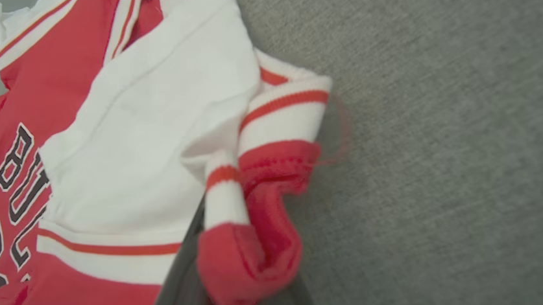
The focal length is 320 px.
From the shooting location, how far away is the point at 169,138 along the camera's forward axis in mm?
122

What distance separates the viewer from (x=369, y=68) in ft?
0.349

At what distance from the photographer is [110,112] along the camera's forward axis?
13.8cm

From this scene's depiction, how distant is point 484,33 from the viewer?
0.310ft

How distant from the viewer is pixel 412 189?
9.6cm

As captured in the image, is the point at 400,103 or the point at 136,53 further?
the point at 136,53

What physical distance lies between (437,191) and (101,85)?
13.9 centimetres

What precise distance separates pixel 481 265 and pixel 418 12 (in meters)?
0.072

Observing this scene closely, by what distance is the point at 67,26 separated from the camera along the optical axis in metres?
0.191

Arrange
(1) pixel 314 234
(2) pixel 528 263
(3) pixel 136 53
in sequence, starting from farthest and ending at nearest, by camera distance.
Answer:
(3) pixel 136 53 > (1) pixel 314 234 > (2) pixel 528 263

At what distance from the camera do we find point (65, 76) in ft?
0.590

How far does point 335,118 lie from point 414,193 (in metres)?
0.032

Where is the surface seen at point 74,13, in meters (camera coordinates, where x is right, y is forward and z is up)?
(-0.125, 0.189, 0.090)

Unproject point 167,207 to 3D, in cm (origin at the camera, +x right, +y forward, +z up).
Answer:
(-3.7, 11.0, -2.0)

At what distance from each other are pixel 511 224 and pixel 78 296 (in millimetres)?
153

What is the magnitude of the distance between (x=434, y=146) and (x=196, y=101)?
7.9cm

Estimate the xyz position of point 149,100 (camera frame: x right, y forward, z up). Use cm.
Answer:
(-5.2, 13.1, 2.2)

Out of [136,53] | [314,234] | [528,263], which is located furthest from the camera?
[136,53]

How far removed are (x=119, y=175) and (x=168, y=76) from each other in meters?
0.047

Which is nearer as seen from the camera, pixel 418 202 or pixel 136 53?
pixel 418 202

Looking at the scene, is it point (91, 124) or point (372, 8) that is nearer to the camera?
point (372, 8)

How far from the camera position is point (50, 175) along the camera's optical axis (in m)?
0.157

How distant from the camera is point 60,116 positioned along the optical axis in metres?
0.174
